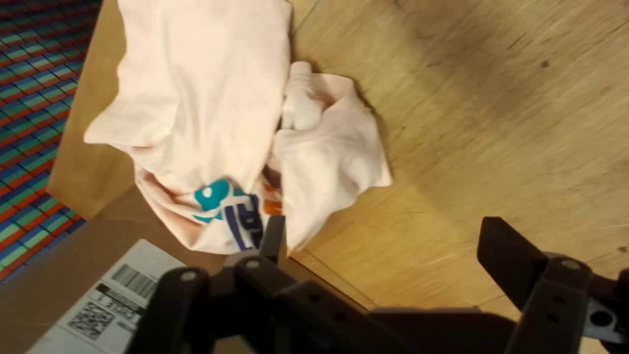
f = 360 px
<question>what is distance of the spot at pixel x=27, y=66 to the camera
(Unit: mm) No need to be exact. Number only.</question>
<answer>886</answer>
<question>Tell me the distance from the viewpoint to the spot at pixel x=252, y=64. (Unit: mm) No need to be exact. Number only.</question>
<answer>273</answer>
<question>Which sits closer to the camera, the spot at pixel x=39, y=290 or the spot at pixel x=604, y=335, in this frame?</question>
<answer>spot at pixel x=604, y=335</answer>
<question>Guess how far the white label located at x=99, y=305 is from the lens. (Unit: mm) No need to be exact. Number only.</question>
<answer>280</answer>
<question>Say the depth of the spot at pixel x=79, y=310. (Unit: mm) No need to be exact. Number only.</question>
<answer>272</answer>
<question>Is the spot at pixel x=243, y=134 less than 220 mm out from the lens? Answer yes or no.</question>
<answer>no</answer>
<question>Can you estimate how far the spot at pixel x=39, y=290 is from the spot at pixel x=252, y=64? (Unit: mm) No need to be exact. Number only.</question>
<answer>234</answer>
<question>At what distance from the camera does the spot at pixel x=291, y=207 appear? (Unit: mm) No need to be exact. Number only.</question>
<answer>263</answer>
